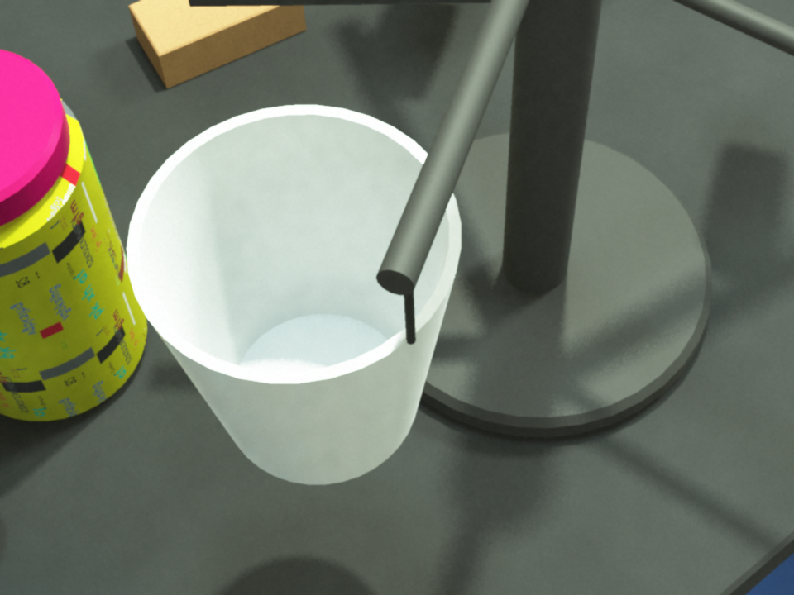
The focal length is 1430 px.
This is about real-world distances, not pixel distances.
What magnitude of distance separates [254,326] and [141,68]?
25.5 cm

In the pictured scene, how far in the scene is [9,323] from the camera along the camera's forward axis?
49.0cm

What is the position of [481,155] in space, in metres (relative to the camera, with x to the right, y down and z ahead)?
(0.036, -0.060, 0.602)

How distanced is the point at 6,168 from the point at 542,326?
0.713 ft

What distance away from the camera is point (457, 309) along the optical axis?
56.3 centimetres

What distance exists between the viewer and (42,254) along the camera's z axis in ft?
1.538

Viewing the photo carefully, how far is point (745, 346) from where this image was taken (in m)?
0.566

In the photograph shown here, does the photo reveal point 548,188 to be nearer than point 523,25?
No

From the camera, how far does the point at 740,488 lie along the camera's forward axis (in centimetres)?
53.5

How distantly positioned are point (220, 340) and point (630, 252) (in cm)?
21.5

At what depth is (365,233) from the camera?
411mm

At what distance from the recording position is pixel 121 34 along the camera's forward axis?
663 mm

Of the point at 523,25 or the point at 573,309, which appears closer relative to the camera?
the point at 523,25

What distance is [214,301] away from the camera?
41.2 cm

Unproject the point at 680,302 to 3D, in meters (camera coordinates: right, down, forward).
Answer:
(0.111, 0.002, 0.562)

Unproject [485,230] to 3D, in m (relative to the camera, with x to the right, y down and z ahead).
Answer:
(0.036, -0.027, 0.582)

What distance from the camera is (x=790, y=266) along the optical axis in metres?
0.585

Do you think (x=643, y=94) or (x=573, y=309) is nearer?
(x=573, y=309)

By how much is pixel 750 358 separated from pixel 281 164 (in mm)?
249

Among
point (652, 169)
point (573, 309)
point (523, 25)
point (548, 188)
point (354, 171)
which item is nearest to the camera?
point (354, 171)

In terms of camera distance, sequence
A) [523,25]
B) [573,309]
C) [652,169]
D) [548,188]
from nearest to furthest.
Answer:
1. [523,25]
2. [548,188]
3. [573,309]
4. [652,169]

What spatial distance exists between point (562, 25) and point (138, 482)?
0.788 feet

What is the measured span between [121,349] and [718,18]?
262 millimetres
